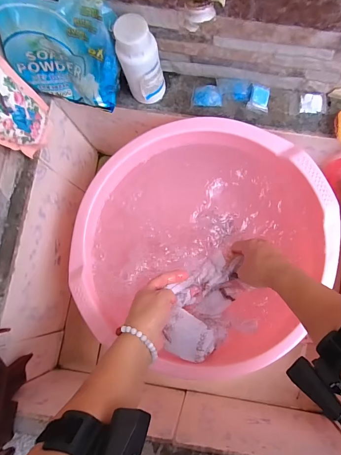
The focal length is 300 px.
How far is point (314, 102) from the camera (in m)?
0.48
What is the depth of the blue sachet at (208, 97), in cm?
48.4
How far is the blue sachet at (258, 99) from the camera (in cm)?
48.1
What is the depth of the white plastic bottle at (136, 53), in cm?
44.0
